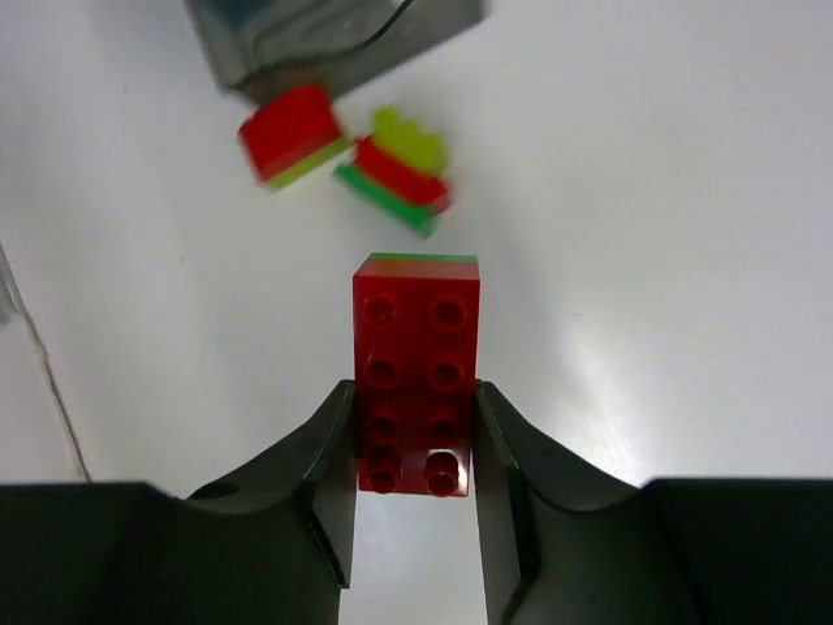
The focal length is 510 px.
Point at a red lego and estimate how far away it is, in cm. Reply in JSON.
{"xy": [414, 302], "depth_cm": 12.6}
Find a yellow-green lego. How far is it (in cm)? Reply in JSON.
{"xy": [418, 149], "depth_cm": 29.4}
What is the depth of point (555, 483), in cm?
7.6
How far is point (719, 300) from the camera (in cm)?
29.0
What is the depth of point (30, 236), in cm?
38.4
